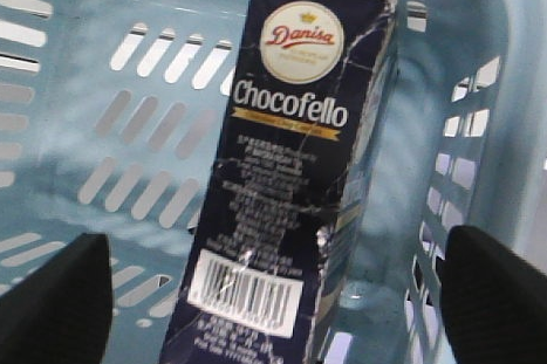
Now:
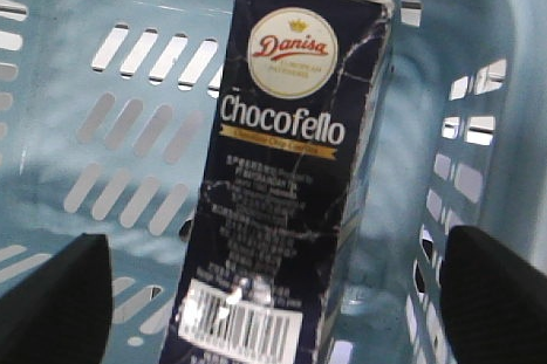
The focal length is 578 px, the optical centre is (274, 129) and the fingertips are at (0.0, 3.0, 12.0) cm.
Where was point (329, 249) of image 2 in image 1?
[329, 224]
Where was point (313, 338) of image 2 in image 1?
[312, 306]
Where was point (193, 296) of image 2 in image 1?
[203, 265]
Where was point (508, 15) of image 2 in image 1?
[504, 18]
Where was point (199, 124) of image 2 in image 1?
[211, 122]
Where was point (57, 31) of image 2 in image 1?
[79, 29]
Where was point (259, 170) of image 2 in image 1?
[267, 148]
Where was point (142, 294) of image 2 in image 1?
[150, 282]
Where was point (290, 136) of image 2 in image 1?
[297, 118]
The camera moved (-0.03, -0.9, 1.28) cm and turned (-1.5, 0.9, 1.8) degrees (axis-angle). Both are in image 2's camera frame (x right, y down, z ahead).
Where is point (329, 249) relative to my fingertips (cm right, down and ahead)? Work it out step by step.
In image 1: (329, 224)
Lens distortion: small
With the camera's turn undone = (329, 224) rotated by (1.5, -0.9, -1.8) degrees = (322, 207)
Disparity in y = 207 - 249 = -42 px
Pixels from centre = 207 - 129 = 78 px
Depth = (focal length * move down - pixels from centre * move ahead) / disparity = (578 * (-0.9) - 78 * 1.28) / (-42) = (-520.2 - 99.84) / (-42) = -620.04 / (-42) = 14.8 cm
Right of the camera = (x - centre x) * depth / focal length = (329 - 274) * 14.8 / 578 = 1.4 cm
Down from the camera = (y - centre y) * depth / focal length = (249 - 129) * 14.8 / 578 = 3.1 cm
From the fingertips = (right, down, depth) - fingertips = (1.4, 3.1, 14.8) - (0.0, 3.0, 12.0) = (1.4, 0.1, 2.8) cm
Is that point where the fingertips would close? no
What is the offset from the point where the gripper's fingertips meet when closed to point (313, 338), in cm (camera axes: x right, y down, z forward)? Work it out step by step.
In image 1: (312, 306)
Lens distortion: small
With the camera's turn undone = (312, 306) rotated by (1.5, -0.9, -1.8) degrees = (308, 288)
Disparity in y = 288 - 338 = -50 px
Pixels from centre = 288 - 129 = 159 px
Depth = (focal length * move down - pixels from centre * move ahead) / disparity = (578 * (-0.9) - 159 * 1.28) / (-50) = (-520.2 - 203.52) / (-50) = -723.72 / (-50) = 14.5 cm
Right of the camera = (x - centre x) * depth / focal length = (313 - 274) * 14.5 / 578 = 1.0 cm
Down from the camera = (y - centre y) * depth / focal length = (338 - 129) * 14.5 / 578 = 5.2 cm
From the fingertips = (right, down, depth) - fingertips = (1.0, 5.2, 14.5) - (0.0, 3.0, 12.0) = (1.0, 2.2, 2.5) cm
Is that point where the fingertips would close? no
